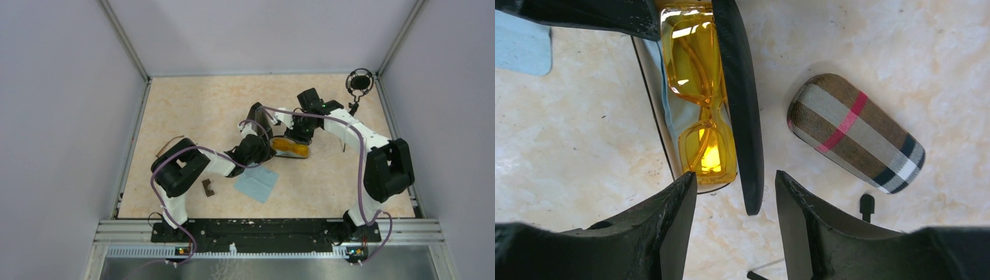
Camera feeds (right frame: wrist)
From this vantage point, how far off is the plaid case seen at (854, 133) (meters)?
0.211 meters.

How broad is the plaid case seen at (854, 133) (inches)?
2.3 inches.

